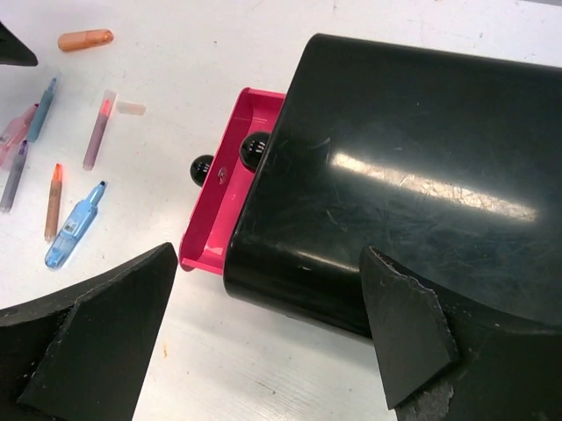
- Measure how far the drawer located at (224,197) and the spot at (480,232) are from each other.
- 209 millimetres
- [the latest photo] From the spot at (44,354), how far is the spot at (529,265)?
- 190 millimetres
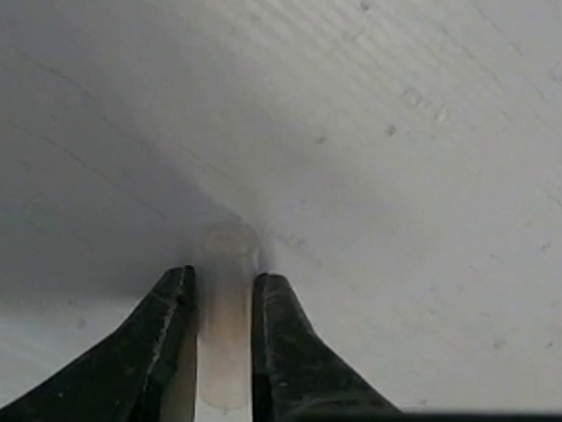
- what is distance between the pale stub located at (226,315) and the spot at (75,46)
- 61 millimetres
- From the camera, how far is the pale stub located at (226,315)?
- 152 millimetres
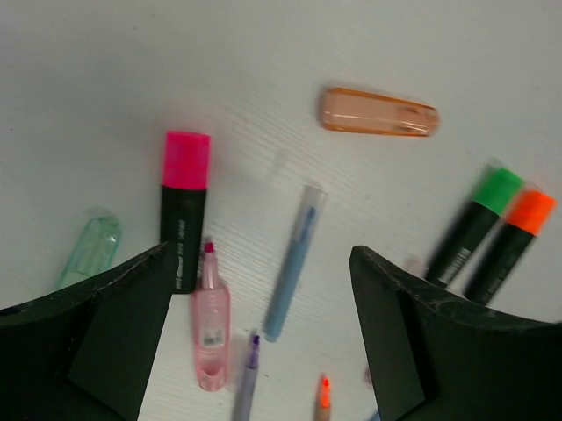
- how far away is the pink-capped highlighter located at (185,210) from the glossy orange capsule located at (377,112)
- 139 millimetres
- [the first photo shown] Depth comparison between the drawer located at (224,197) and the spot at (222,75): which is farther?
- The spot at (222,75)
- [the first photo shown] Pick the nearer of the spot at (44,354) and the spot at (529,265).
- The spot at (44,354)
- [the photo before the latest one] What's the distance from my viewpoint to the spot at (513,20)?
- 141 millimetres
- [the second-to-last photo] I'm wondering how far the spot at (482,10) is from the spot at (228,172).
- 55 millimetres
